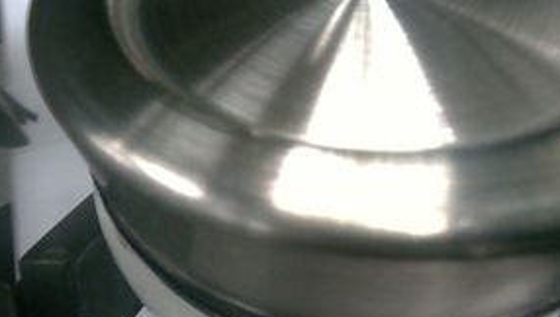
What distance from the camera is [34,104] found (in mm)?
257

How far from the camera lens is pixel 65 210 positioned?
0.211m

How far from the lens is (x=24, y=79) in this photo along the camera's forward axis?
0.271 metres

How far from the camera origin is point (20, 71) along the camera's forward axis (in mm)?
275

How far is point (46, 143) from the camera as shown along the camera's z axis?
0.779ft

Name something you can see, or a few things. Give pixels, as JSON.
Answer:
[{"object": "lid", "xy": [376, 85]}]

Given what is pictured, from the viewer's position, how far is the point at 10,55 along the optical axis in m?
0.285

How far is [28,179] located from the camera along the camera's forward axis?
22.3cm
